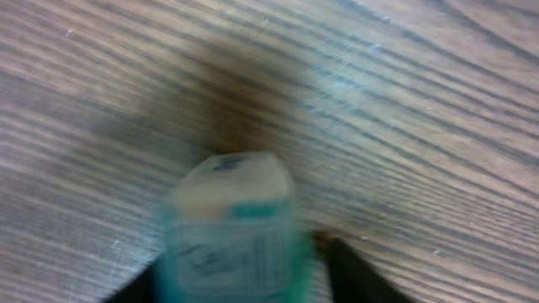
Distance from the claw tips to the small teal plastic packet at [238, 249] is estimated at 29 millimeters.
